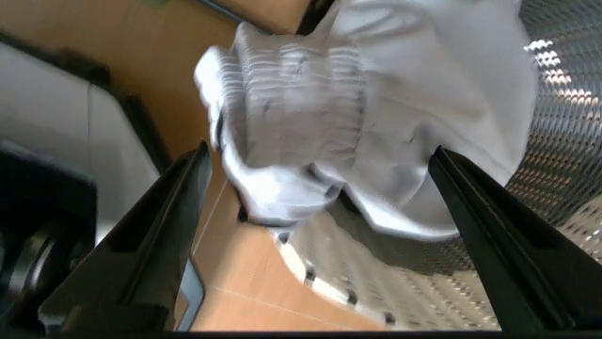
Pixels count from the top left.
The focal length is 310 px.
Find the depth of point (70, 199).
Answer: About 37 centimeters.
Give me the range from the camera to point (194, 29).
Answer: About 51 centimeters.
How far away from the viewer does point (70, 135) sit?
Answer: About 35 centimeters.
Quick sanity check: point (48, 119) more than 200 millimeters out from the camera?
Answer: Yes.
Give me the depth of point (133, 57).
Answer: About 50 centimeters.
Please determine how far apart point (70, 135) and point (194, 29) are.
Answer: About 27 centimeters.
